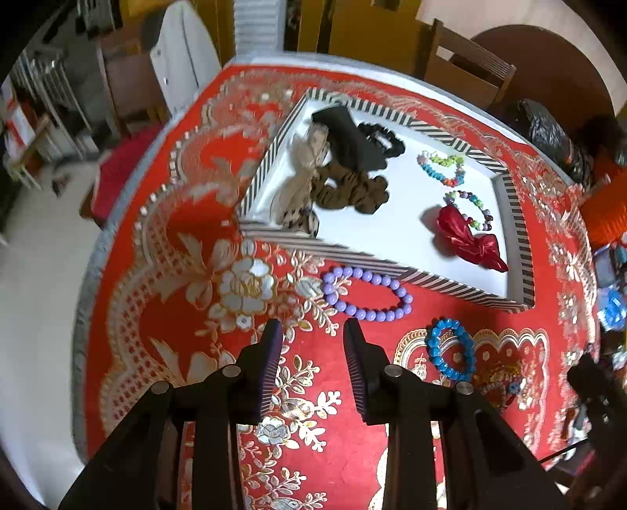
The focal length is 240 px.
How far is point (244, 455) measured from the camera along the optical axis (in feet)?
0.483

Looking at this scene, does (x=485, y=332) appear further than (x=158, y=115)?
No

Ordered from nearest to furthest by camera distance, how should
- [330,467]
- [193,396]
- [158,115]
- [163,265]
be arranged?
[193,396] → [330,467] → [163,265] → [158,115]

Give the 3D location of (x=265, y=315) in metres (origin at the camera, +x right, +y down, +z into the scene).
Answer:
(-0.040, 0.043, 0.194)

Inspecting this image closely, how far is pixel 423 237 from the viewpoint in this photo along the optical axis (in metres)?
0.238

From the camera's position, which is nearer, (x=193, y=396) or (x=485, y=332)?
(x=193, y=396)

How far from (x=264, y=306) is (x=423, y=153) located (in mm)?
279

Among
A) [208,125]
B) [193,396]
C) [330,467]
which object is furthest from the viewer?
[208,125]

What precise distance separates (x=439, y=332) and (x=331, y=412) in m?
0.121

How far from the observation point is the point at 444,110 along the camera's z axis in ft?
1.215

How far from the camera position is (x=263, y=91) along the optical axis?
31.1 centimetres

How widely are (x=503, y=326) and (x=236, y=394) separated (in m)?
0.293

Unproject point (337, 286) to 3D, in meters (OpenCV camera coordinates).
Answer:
(0.020, 0.020, 0.210)

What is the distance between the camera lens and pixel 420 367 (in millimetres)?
191

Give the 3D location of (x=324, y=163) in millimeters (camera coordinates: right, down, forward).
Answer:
(12, -113, 255)

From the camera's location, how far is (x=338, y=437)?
0.534 feet

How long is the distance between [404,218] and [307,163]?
0.117 metres

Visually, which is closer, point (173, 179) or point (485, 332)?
point (485, 332)

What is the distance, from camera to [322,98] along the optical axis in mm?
277

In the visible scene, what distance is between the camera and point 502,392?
0.184m

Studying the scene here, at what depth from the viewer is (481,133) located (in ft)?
1.195

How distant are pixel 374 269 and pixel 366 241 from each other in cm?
3.5

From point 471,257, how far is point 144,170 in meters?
0.397
